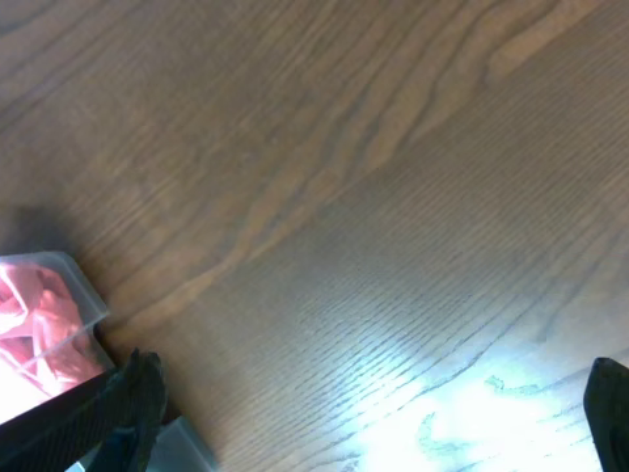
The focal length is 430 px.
Q: the pink garment at column 19, row 315 less than 40 cm from the end effector fingertips
Write 1 for yes and 0 for no.
A: 1
